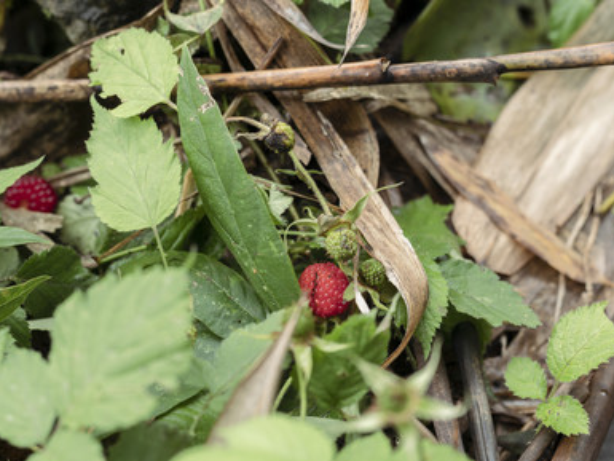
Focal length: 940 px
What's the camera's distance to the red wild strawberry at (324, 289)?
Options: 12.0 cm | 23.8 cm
23.8 cm
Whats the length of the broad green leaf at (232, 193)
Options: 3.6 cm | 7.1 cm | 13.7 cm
7.1 cm
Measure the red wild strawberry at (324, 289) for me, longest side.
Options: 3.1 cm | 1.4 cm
1.4 cm
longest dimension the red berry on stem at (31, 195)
1.6 cm
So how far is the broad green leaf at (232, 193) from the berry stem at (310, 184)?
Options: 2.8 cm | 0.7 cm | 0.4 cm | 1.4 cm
2.8 cm
